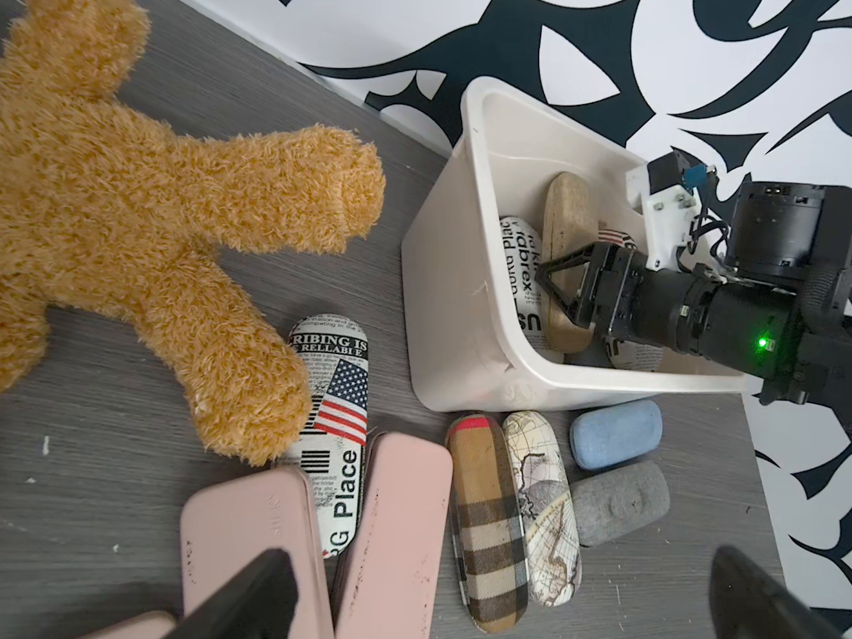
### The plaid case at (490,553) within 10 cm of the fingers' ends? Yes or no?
No

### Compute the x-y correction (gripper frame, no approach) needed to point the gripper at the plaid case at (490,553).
0.1 cm to the left, 21.3 cm down

